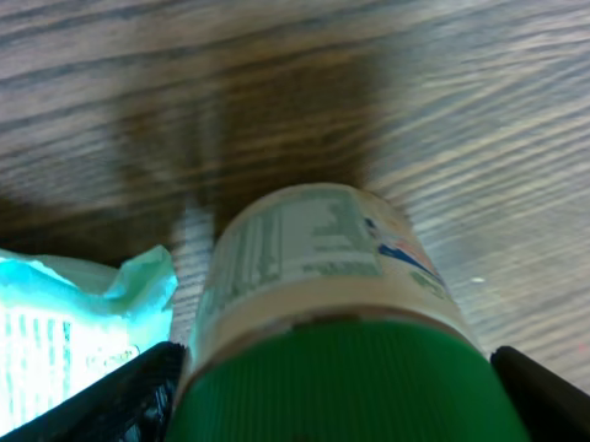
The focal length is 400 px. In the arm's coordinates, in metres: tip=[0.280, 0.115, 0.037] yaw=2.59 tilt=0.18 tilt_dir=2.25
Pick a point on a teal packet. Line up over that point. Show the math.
Teal packet: at (57, 317)
Going straight down, the gripper lands at: (318, 264)
Gap right in the image ≈ -0.066 m
Gap up in the image ≈ 0.010 m (measured parallel to the ground, though from here the point appears below the landing spot)
Image right, in the arm's axes = (cos(yaw), sin(yaw)) = (cos(2.59), sin(2.59)) = (-0.852, 0.524)
Image up, in the arm's axes = (-sin(yaw), cos(yaw)) = (-0.524, -0.852)
Move = gap right × image right + gap up × image up = -0.066 × (-0.852, 0.524) + 0.010 × (-0.524, -0.852) = (0.051, -0.043) m
Goal = tip + move = (0.280, 0.115) + (0.051, -0.043) = (0.331, 0.072) m
Distance to move = √(0.051² + (-0.043)²) = 0.067 m
Lined up before the move (within 0.02 m)? 0.067 ≥ 0.02, so no
